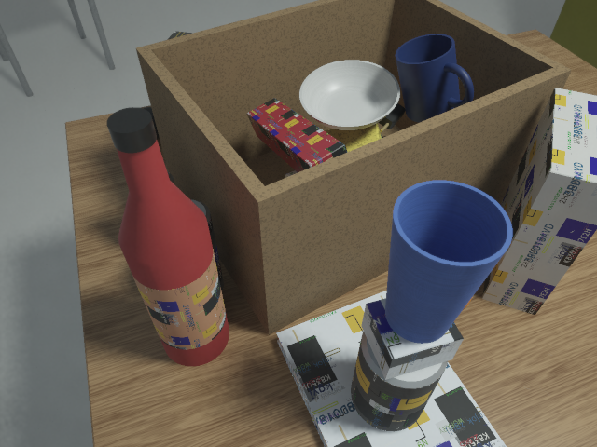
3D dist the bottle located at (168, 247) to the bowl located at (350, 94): 35.4 centimetres.
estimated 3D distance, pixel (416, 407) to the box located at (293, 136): 31.1 centimetres.
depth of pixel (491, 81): 61.2 centimetres.
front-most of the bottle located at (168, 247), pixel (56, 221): The bottle located at (168, 247).
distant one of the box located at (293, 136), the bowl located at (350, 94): The bowl.
